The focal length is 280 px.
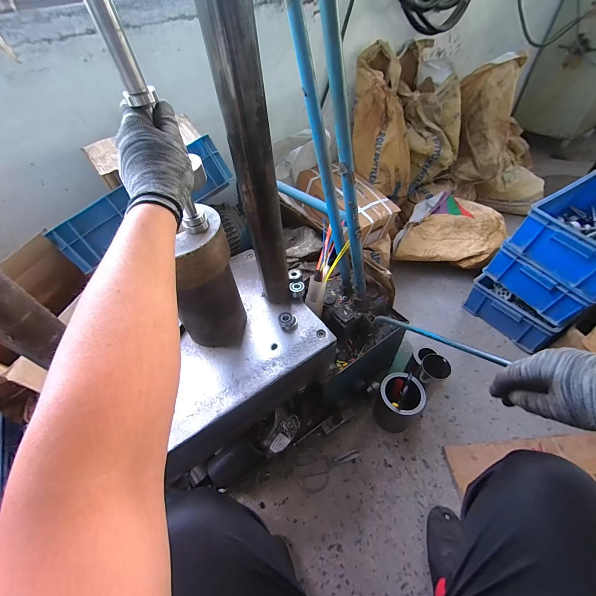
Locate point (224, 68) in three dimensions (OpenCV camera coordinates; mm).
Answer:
(-90, -279, 343)

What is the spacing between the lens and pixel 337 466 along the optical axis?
831 millimetres

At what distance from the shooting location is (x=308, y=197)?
74.4cm

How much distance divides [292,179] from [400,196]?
1.638 feet

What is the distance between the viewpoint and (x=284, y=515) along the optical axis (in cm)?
76.8

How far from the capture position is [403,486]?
0.795 meters

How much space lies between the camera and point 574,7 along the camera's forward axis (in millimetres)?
1575

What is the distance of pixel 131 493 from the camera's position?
0.179 m

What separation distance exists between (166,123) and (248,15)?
148mm

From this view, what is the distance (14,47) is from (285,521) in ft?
4.231

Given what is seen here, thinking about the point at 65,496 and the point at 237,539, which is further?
the point at 237,539

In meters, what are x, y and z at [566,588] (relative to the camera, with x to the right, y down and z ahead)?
(0.321, 0.347, 0.337)

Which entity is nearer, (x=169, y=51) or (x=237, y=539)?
(x=237, y=539)

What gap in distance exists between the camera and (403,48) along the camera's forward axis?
118.5 centimetres

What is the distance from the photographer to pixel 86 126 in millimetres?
789

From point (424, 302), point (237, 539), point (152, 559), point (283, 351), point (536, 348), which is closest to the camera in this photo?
point (152, 559)

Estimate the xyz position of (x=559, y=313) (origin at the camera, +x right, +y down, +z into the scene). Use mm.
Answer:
(833, 49, 900)

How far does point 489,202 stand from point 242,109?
5.358ft

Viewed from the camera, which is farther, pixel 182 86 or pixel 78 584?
pixel 182 86

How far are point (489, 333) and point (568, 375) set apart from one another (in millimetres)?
913

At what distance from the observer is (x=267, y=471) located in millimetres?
826

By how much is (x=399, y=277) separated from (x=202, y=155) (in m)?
0.951

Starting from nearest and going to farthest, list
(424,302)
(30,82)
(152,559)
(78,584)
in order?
(78,584) → (152,559) → (30,82) → (424,302)
